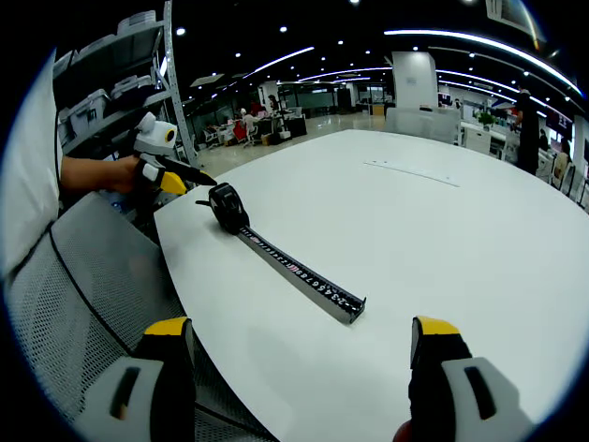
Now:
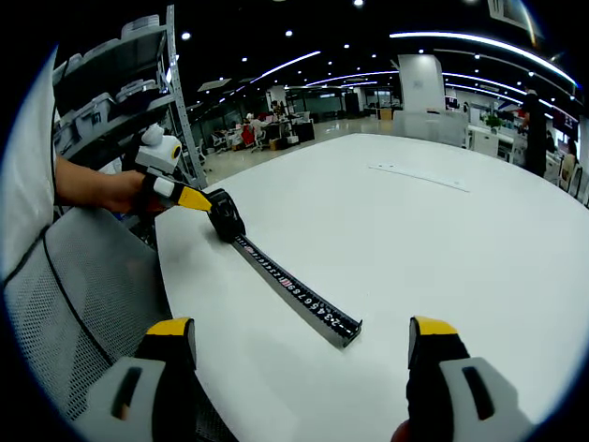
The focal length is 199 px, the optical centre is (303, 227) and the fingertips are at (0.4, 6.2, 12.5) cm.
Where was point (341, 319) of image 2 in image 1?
[347, 298]
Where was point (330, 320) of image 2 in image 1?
[336, 300]
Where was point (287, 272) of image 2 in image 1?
[294, 259]
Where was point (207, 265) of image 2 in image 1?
[213, 256]
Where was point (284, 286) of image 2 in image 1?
[292, 271]
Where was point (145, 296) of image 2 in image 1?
[153, 286]
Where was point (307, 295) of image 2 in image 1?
[314, 278]
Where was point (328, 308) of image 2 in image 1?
[334, 289]
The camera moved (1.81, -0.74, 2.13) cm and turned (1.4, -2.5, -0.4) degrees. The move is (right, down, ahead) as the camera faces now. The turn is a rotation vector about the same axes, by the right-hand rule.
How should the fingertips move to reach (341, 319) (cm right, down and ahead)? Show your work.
In image 1: (347, 298)
Lens distortion: small
Without the rotation = (347, 298) rotated by (-1.4, 2.5, 0.4) degrees = (356, 305)
Shift in x = 356 − 341 = 15 px
Pixels from centre = 356 − 303 = 53 px
Depth = (focal length × move right − pixels from centre × move ahead) / shift = (199 × 1.81 − 53 × 2.13) / 15 = (360.19 − 112.89) / 15 = 247.3 / 15 = 16.5 cm
Right of the camera ≈ 3.5 cm
Down from the camera ≈ 8.4 cm
Offset = (right, down, depth) − fingertips = (3.5, 8.4, 16.5) − (0.4, 6.2, 12.5) = (3.1, 2.2, 4.0) cm
Between the fingers? no
